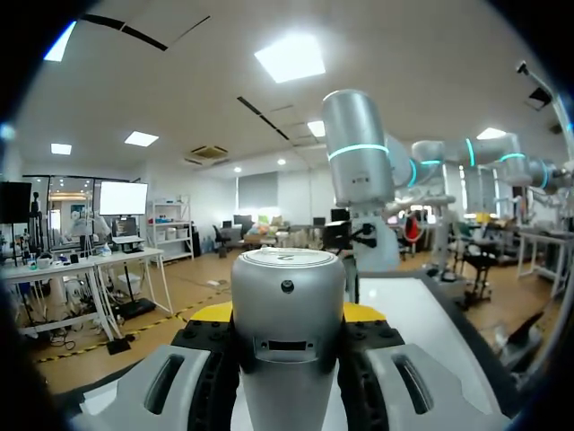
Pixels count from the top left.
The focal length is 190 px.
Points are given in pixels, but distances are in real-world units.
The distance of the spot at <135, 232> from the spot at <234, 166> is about 3.67 meters.
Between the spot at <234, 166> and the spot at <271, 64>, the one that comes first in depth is the spot at <271, 64>.
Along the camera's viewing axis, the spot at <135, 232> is 1.65 meters out.
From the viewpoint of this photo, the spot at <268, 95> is 2.12 meters away.
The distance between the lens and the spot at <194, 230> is 4.84 meters.
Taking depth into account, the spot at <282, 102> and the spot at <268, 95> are 0.27 meters apart.
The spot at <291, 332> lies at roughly 0.07 meters from the camera.
